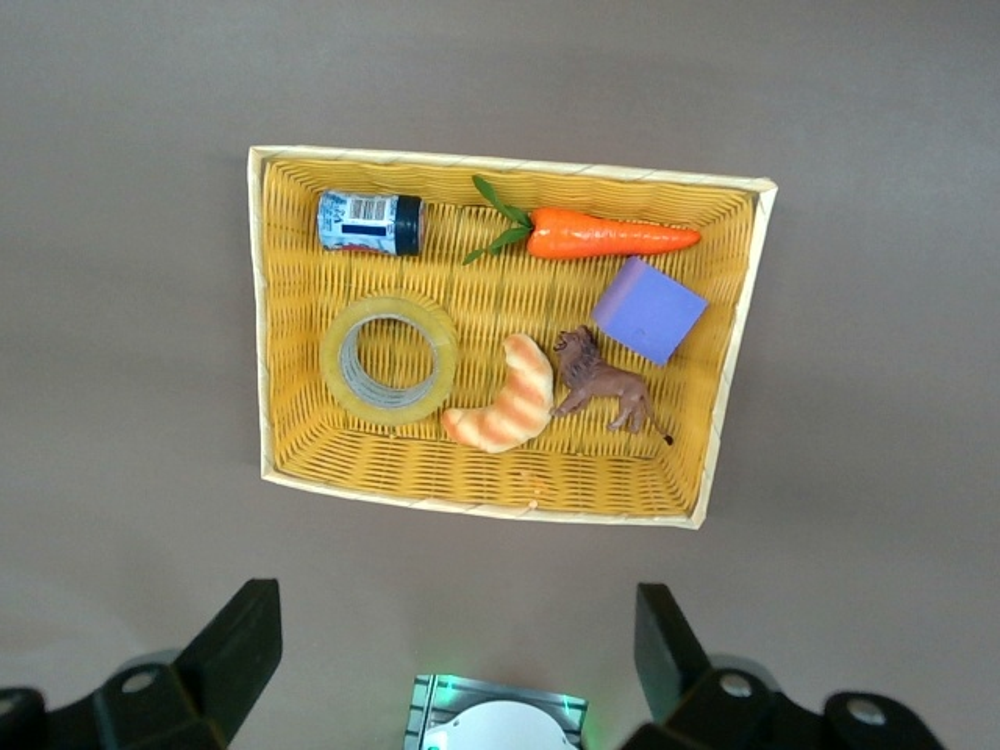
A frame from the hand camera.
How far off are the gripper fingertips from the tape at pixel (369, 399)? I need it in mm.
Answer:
377
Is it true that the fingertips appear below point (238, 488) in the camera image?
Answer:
yes
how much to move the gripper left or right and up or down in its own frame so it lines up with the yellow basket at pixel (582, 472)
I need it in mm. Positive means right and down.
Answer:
(86, 73)
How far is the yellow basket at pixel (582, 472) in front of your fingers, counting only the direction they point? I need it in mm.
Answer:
388
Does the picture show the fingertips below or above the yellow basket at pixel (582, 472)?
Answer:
below
